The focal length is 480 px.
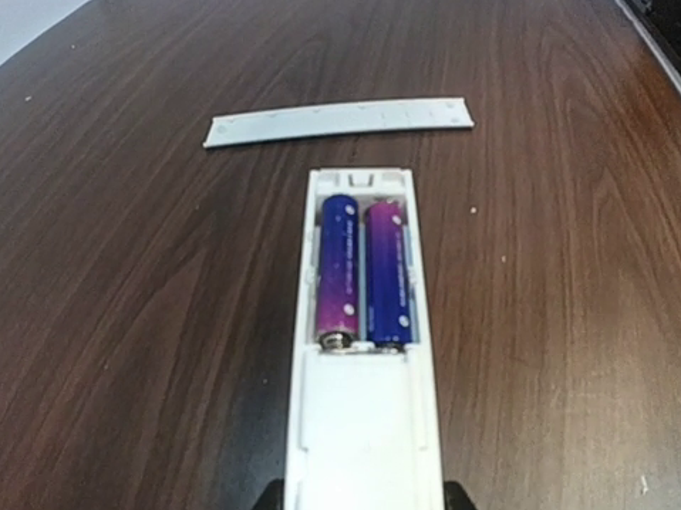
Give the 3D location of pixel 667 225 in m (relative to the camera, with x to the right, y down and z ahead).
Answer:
(0.155, -0.014, 0.191)

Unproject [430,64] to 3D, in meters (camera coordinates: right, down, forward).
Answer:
(0.060, -0.130, 0.306)

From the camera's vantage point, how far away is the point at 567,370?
5.99 inches

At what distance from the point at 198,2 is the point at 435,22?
27.8 centimetres

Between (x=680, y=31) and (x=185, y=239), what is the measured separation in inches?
16.90

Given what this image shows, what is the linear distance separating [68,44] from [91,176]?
12.37 inches

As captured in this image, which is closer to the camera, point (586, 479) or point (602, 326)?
point (586, 479)

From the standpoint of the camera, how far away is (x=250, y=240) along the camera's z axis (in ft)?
0.685

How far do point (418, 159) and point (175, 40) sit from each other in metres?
0.289

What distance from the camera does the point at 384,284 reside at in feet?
0.356

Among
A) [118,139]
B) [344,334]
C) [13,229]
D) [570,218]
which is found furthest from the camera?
[118,139]

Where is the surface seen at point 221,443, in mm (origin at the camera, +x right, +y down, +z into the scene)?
(-40, 62, 147)

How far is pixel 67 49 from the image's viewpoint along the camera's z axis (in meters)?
0.443

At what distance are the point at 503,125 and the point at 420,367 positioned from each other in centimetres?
19.7

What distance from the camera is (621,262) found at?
180 millimetres

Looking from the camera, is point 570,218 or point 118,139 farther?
point 118,139

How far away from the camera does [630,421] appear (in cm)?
13.5

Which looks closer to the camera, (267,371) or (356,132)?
(267,371)

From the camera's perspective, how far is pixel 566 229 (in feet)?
0.640

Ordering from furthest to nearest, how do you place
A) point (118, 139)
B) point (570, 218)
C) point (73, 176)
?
point (118, 139), point (73, 176), point (570, 218)

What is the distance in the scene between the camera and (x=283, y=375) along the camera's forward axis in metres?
0.163

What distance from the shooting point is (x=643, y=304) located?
16.5cm

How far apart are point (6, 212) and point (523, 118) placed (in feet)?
1.044
